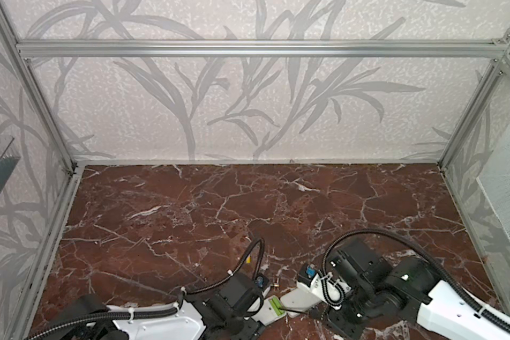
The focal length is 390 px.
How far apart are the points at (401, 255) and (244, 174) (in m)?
0.508
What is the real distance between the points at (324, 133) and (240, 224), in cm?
39.5
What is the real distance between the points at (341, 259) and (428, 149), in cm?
81.4
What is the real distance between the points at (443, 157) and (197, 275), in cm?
86.8
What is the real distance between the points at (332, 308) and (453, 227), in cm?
59.9
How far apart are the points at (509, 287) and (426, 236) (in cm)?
22.7
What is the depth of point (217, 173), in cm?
123.0
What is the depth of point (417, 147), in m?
1.260
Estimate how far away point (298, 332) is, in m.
0.906
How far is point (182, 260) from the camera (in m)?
1.030
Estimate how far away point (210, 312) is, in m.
0.683
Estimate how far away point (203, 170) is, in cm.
123.7
